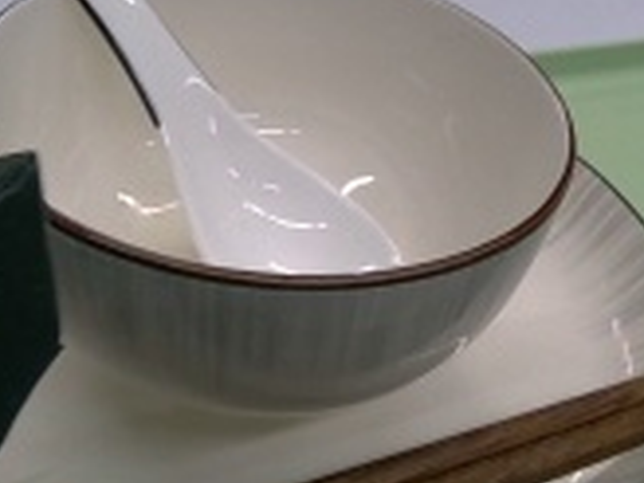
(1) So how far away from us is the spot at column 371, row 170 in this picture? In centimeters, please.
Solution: 21.1cm
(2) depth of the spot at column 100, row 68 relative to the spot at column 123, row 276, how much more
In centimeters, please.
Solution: 5.9cm
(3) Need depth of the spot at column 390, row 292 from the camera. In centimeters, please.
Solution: 13.3cm
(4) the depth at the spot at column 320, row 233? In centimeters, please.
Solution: 19.2cm
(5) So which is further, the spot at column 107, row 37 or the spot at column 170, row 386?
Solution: the spot at column 107, row 37
